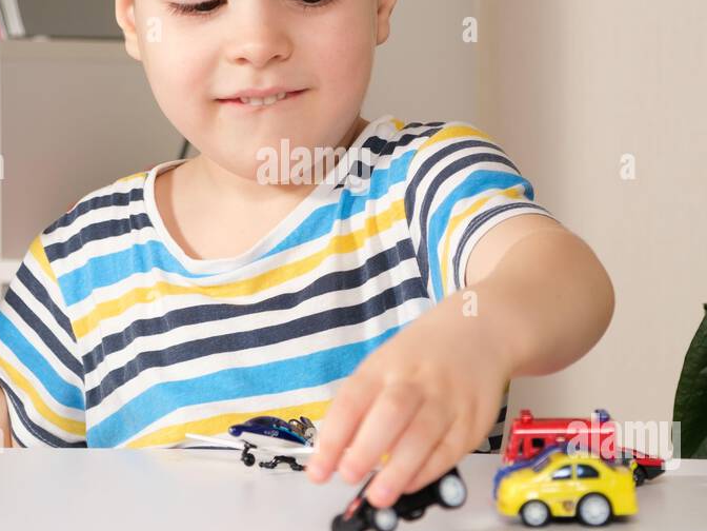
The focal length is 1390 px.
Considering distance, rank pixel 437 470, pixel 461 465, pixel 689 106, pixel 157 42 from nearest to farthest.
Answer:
pixel 437 470 → pixel 461 465 → pixel 157 42 → pixel 689 106

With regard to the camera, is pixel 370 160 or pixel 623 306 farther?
pixel 623 306

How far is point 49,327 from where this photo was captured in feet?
3.45

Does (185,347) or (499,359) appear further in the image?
(185,347)

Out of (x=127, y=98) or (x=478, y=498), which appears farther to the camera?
(x=127, y=98)

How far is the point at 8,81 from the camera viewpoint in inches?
57.3

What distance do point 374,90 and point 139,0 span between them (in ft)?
1.94

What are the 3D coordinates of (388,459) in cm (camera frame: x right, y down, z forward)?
(1, 6, 45)

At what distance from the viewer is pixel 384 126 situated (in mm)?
1026

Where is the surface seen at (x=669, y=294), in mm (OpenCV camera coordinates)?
(366, 33, 1619)

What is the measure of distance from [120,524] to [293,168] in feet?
1.77

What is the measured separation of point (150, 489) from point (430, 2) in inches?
45.6

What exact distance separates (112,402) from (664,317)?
82cm

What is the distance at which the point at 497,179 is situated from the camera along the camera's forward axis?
0.84m

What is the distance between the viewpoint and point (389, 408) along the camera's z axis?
439mm

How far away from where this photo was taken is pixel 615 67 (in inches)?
64.0

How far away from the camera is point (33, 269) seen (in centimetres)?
108

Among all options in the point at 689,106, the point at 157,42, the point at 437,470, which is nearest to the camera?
the point at 437,470

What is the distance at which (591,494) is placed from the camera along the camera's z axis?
47 cm

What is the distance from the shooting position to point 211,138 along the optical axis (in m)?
0.93

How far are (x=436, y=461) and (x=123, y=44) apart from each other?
1211 millimetres

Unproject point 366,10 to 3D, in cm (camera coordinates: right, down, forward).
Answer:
(1, -17, 92)

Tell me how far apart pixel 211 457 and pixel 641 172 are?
1.11m
